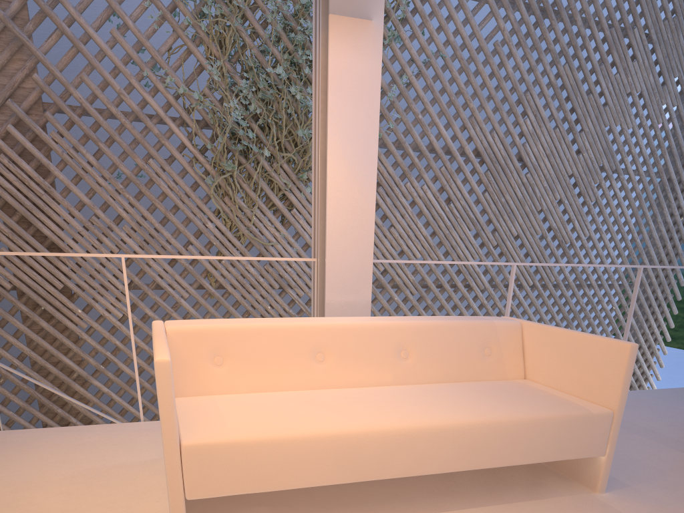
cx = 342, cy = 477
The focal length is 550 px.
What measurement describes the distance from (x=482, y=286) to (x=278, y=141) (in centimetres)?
161

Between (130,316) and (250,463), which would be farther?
(130,316)

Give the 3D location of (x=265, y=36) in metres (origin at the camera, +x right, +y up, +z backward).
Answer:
(-0.37, 2.13, -2.65)

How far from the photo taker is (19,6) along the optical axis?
7.66 feet

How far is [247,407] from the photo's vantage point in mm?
1126

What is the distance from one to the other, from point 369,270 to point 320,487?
771 millimetres

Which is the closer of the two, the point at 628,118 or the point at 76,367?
the point at 76,367

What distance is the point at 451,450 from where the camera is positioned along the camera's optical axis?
44.0 inches

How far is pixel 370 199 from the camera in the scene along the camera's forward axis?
160 centimetres

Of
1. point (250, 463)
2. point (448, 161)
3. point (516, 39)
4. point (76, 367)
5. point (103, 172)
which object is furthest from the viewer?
point (516, 39)

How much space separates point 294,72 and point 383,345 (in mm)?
2242

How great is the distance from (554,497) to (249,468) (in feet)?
2.35

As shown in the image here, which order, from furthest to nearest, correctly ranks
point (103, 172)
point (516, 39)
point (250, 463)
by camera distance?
point (516, 39) → point (103, 172) → point (250, 463)

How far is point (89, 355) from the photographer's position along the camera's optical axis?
115 inches

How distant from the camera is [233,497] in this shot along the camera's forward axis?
1.23m

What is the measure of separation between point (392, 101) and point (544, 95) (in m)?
1.08

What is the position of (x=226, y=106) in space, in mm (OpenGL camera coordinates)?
(-580, 1856, -2749)

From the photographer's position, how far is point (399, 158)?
3.17m

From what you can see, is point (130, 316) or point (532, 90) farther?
point (532, 90)

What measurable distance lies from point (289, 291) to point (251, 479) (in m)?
2.44

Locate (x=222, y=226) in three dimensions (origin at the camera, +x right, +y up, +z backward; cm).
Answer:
(-63, 133, -291)

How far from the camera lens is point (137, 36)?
2486mm

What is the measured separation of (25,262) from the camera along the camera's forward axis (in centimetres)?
267
